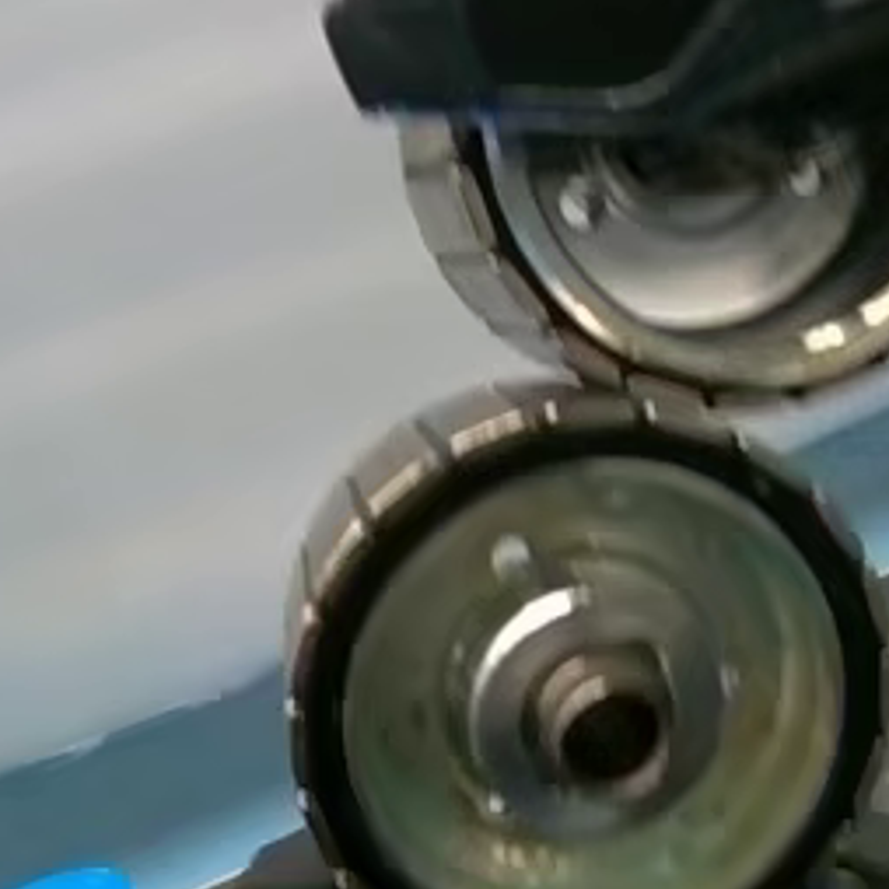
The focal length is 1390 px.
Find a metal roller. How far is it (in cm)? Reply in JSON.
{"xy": [589, 663], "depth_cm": 8.5}
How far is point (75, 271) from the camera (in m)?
0.53
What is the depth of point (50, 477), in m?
0.55
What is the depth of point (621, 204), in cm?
8.9
